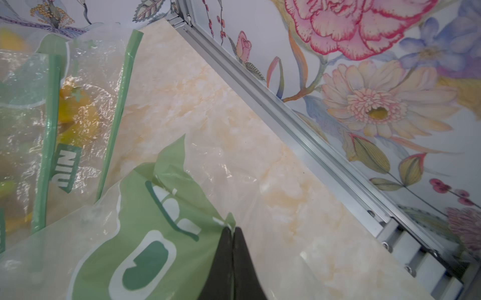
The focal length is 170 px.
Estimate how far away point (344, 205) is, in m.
0.233
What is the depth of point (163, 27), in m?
0.431
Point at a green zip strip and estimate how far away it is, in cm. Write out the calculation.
Position in the image: (39, 214)
Edges: (38, 230), (56, 55)
Size in pixels = √((56 - 38)² + (230 - 55)²) = 176 px
True size ≈ 19.1 cm
Distance from the camera = focal length · true size / size in pixels = 170 · 19.1 / 176 = 18.4 cm
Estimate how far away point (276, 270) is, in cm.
20.5
